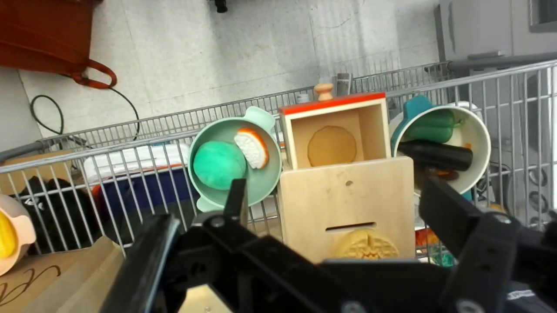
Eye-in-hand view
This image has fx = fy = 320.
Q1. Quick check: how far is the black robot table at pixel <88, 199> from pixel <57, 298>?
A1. No black robot table in view.

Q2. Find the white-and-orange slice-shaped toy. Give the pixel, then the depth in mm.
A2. <252, 148>, 415 mm

